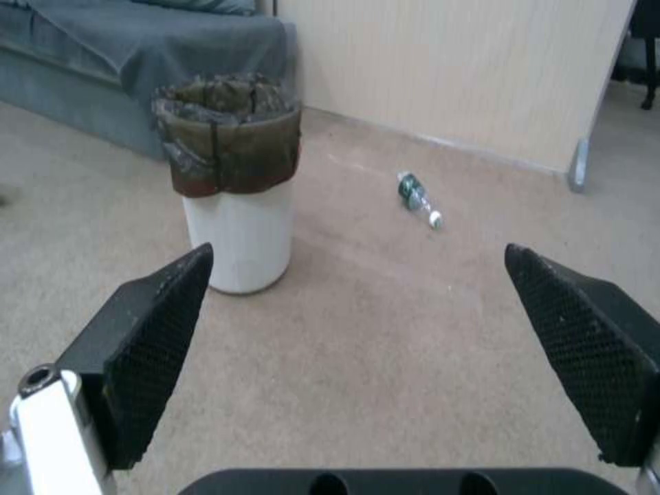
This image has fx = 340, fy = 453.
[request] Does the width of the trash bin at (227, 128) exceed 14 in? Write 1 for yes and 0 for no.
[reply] 0
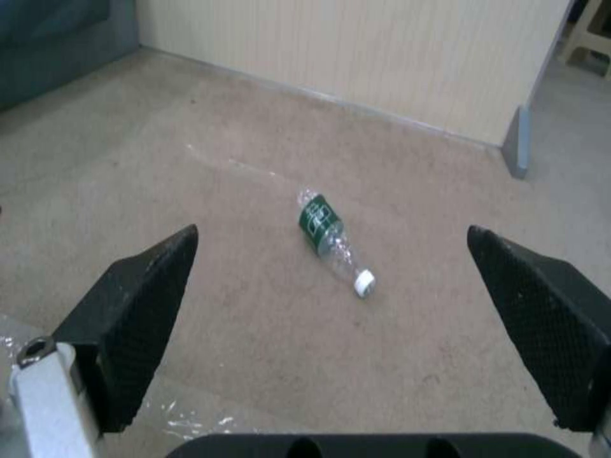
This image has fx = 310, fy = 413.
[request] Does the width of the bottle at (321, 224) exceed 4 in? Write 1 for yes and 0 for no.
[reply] 0
